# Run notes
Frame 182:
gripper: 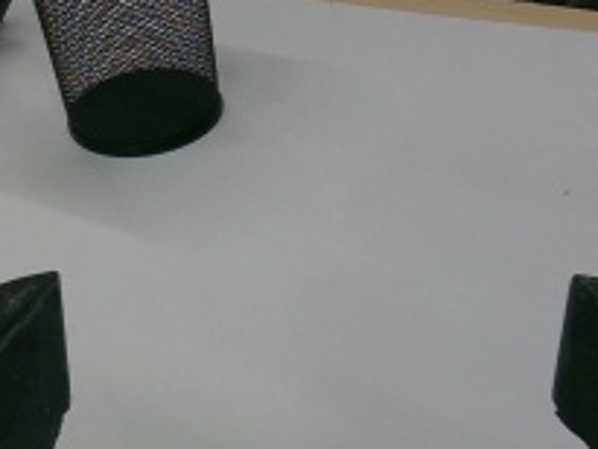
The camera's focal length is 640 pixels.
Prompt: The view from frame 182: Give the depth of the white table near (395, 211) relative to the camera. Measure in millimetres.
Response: Looking through the camera, the white table near (395, 211) is about 275 mm away.

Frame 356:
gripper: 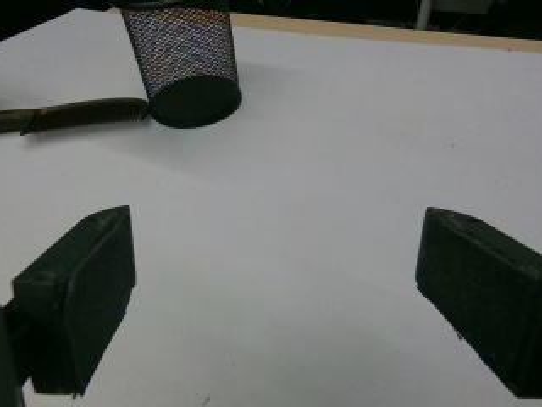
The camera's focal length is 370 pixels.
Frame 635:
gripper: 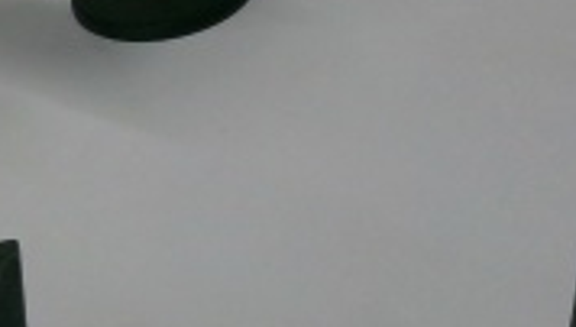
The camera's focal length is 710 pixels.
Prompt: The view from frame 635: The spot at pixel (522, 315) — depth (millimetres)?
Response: The spot at pixel (522, 315) sits 186 mm from the camera.

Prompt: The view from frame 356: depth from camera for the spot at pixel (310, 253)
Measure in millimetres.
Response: The camera sees the spot at pixel (310, 253) at a depth of 208 mm.

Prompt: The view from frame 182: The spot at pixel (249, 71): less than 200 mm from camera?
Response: no

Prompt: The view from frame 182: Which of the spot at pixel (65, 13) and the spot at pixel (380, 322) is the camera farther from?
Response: Given the spot at pixel (65, 13) and the spot at pixel (380, 322), the farther one from the lens is the spot at pixel (65, 13).

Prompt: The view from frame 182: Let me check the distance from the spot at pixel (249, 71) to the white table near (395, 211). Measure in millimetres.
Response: Straight-line distance, the spot at pixel (249, 71) to the white table near (395, 211): 151 mm.

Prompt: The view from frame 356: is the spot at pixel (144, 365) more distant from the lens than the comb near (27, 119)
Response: no

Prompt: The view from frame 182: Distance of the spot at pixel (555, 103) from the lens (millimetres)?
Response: The spot at pixel (555, 103) sits 339 mm from the camera.

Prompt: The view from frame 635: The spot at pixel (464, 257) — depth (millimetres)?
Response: The distance from the camera to the spot at pixel (464, 257) comes out to 201 mm.

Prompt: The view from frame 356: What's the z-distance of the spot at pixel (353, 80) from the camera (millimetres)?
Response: The depth of the spot at pixel (353, 80) is 340 mm.

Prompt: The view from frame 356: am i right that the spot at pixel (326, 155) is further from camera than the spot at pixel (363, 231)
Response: yes

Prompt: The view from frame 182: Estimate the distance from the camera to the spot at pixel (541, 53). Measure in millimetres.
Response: The spot at pixel (541, 53) is at a depth of 379 mm.

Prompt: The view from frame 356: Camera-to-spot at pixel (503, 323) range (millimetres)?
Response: Relative to the camera, the spot at pixel (503, 323) sits at a depth of 74 mm.

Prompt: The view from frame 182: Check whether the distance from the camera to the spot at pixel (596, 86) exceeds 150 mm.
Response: yes

